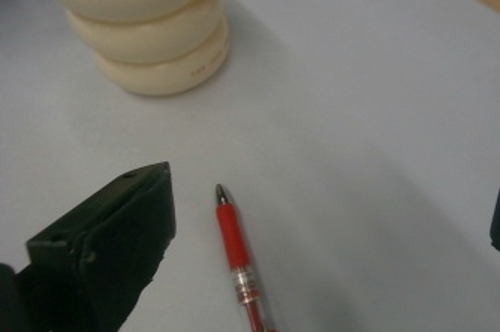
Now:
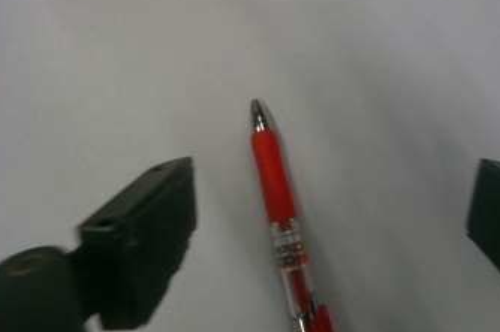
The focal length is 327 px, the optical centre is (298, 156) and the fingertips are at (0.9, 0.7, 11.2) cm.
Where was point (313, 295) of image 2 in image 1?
[264, 321]
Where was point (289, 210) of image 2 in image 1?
[245, 261]
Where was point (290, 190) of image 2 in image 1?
[246, 248]
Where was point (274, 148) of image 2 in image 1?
[233, 217]
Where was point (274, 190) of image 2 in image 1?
[234, 245]
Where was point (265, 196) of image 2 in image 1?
[227, 250]
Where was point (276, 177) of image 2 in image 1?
[235, 236]
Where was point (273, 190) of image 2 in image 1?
[233, 245]
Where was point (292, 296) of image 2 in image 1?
[249, 322]
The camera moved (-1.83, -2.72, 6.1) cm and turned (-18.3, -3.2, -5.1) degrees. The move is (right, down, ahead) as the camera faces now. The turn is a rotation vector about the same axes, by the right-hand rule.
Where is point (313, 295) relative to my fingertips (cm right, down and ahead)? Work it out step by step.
In image 1: (264, 321)
Lens distortion: small
Without the rotation = (264, 321) rotated by (18.3, 3.2, 5.1) degrees = (276, 202)
Parallax in y = 202 − 295 = -93 px
Pixels from centre = 202 − 156 = 46 px
Depth = (focal length × move down − pixels from centre × move ahead) / parallax = (327 × (-2.72) − 46 × 6.1) / (-93) = (-889.44 − 280.6) / (-93) = -1170.04 / (-93) = 12.6 cm
Right of the camera = (x − centre x) × depth / focal length = (313 − 298) × 12.6 / 327 = 0.6 cm
Down from the camera = (y − centre y) × depth / focal length = (295 − 156) × 12.6 / 327 = 5.4 cm
From the fingertips = (right, down, depth) − fingertips = (0.6, 5.4, 12.6) − (0.9, 0.7, 11.2) = (-0.3, 4.7, 1.4) cm
Would the fingertips close on that exact spot? no
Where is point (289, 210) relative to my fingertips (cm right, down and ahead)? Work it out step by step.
In image 1: (245, 261)
Lens distortion: small
Without the rotation = (245, 261) rotated by (18.3, 3.2, 5.1) degrees = (262, 149)
Parallax in y = 149 − 210 = -61 px
Pixels from centre = 149 − 156 = -7 px
Depth = (focal length × move down − pixels from centre × move ahead) / parallax = (327 × (-2.72) − (-7) × 6.1) / (-61) = (-889.44 − (-42.7)) / (-61) = -846.74 / (-61) = 13.9 cm
Right of the camera = (x − centre x) × depth / focal length = (289 − 298) × 13.9 / 327 = -0.4 cm
Down from the camera = (y − centre y) × depth / focal length = (210 − 156) × 13.9 / 327 = 2.3 cm
From the fingertips = (right, down, depth) − fingertips = (-0.4, 2.3, 13.9) − (0.9, 0.7, 11.2) = (-1.3, 1.6, 2.7) cm
Would the fingertips close on that exact spot? no
